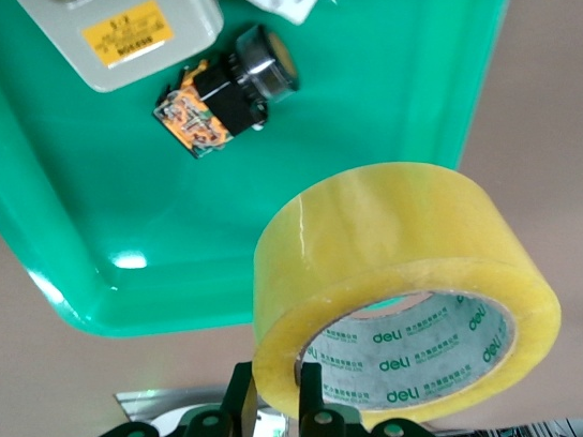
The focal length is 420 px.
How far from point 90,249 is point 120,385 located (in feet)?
0.693

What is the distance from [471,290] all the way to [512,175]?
20.8 cm

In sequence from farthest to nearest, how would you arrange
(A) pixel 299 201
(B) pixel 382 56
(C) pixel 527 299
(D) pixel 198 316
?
(D) pixel 198 316, (B) pixel 382 56, (A) pixel 299 201, (C) pixel 527 299

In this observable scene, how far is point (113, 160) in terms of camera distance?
24.5cm

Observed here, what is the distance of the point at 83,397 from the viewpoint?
44.2 centimetres

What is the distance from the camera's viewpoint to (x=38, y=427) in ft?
1.572

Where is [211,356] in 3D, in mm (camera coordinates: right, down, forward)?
(-79, 137, 412)

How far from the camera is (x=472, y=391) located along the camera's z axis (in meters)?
0.164

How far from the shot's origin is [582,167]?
0.293 meters

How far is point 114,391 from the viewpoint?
44.1 centimetres

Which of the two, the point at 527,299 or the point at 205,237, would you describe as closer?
the point at 527,299

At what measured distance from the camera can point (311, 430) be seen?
111mm

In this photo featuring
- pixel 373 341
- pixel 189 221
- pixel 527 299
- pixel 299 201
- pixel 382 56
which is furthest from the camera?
pixel 189 221

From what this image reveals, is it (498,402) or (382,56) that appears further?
(498,402)

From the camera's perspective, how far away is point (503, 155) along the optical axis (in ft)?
0.911

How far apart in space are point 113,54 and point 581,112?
273mm

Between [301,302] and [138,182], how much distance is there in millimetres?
176

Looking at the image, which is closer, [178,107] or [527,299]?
[527,299]

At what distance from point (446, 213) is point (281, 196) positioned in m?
0.164

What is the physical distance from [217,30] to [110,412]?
0.465 m

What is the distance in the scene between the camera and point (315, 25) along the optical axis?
8.09 inches

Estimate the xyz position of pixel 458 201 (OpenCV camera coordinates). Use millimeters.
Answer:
(52, -5, 129)

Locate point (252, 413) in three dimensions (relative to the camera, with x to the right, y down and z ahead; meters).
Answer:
(-0.014, 0.071, 0.149)
